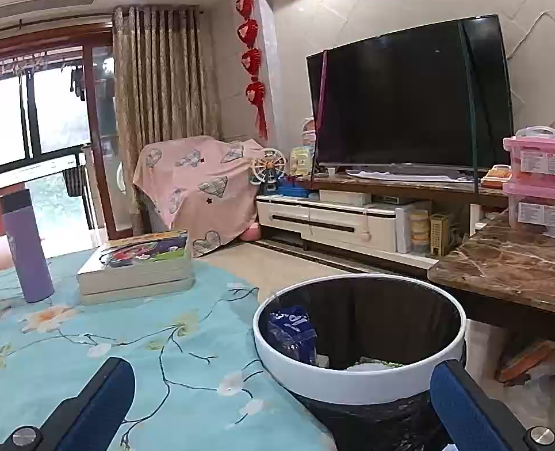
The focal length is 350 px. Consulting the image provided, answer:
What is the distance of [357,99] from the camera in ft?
5.786

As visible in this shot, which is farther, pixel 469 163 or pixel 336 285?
pixel 469 163

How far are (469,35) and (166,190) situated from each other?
209.9 centimetres

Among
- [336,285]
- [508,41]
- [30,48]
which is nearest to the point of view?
[336,285]

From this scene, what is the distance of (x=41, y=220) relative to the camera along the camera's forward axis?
10.900 ft

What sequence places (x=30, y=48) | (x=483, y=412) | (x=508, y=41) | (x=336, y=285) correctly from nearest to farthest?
(x=483, y=412) < (x=336, y=285) < (x=508, y=41) < (x=30, y=48)

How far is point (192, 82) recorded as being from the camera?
2.970 m

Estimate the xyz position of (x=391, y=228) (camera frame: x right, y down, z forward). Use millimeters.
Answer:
(522, 9, 1564)

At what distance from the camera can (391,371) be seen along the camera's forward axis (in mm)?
218

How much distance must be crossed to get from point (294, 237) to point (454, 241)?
3.334ft

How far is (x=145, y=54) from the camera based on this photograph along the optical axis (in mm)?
2655

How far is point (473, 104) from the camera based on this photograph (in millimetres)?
1218

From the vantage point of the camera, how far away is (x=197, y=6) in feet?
9.307

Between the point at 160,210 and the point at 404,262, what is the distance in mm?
1716

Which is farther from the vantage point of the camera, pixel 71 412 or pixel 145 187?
pixel 145 187

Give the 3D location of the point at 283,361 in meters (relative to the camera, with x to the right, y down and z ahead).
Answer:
(0.004, 0.100, 0.249)

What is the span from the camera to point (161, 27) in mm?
2687

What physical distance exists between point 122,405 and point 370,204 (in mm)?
1728

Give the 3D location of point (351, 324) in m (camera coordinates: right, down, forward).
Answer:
(0.089, 0.117, 0.404)

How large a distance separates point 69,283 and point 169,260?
25.7 cm

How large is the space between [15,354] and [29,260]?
207 millimetres

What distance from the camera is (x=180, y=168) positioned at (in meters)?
2.494
